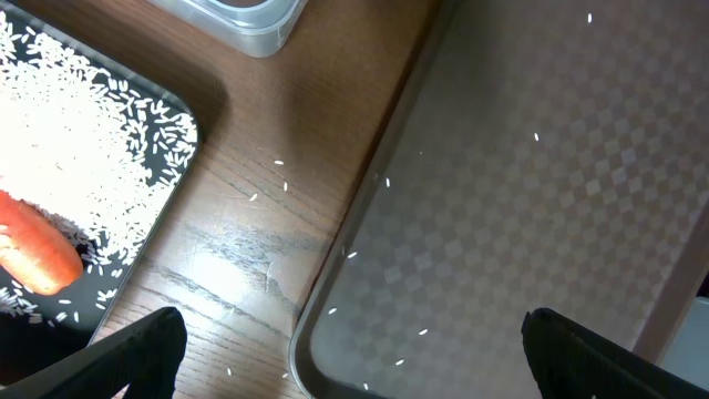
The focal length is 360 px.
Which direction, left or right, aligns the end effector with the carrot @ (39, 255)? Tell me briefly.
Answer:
Left, that's it.
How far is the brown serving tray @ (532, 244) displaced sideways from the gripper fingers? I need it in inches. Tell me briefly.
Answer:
For the brown serving tray @ (532, 244): 5.4 inches to the right.
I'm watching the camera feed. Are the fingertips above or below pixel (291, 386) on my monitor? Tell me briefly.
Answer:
In the 2D image, the fingertips are above pixel (291, 386).
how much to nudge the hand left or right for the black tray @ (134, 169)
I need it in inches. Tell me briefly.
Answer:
Just about 5.4 inches to the left.
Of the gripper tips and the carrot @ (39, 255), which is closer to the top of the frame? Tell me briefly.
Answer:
The carrot @ (39, 255) is closer to the top edge than the gripper tips.
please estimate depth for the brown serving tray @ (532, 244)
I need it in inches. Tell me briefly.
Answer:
The brown serving tray @ (532, 244) sits about 11.0 inches away.
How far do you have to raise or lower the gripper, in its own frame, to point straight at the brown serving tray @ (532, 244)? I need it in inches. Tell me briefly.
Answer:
It's 3.2 inches down.
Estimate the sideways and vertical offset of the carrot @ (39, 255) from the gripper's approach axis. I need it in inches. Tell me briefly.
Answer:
You'd move 7.2 inches to the left and 1.8 inches down.
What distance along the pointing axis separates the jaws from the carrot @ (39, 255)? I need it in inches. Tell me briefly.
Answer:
Close to 3.9 inches.
